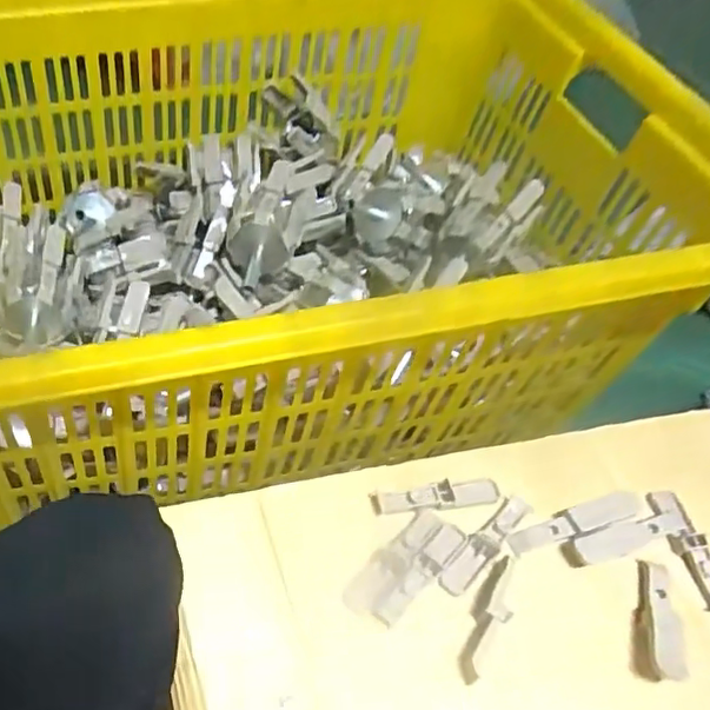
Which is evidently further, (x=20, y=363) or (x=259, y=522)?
(x=259, y=522)

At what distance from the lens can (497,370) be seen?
0.681 metres

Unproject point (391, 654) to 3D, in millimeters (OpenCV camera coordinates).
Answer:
(24, 200, 426)

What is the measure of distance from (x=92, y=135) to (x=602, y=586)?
2.534ft

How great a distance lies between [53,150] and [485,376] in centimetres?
60.5

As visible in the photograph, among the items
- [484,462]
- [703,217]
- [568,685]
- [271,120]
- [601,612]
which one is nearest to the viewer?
[568,685]

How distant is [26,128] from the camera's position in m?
0.818

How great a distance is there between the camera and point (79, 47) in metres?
0.811

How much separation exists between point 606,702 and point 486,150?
76.2 centimetres

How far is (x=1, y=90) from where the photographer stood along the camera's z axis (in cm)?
77.4

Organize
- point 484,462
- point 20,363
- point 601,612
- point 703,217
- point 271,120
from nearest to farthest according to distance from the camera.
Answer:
point 20,363, point 601,612, point 484,462, point 703,217, point 271,120

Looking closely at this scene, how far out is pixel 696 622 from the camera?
0.503m

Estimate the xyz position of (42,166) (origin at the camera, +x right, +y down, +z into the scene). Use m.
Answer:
(-0.409, -0.240, 0.858)

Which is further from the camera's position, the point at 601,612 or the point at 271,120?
the point at 271,120

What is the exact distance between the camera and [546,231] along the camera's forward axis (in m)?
0.919

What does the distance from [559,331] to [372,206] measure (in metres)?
0.291

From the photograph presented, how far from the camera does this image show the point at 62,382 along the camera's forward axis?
41.0 centimetres

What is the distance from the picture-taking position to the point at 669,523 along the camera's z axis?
1.790 feet

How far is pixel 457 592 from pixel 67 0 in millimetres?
741

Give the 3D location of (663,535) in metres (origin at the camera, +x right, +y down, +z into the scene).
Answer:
(0.221, 0.142, 0.540)

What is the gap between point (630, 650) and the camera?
0.473 metres

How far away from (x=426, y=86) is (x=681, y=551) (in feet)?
2.516

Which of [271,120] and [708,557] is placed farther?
[271,120]
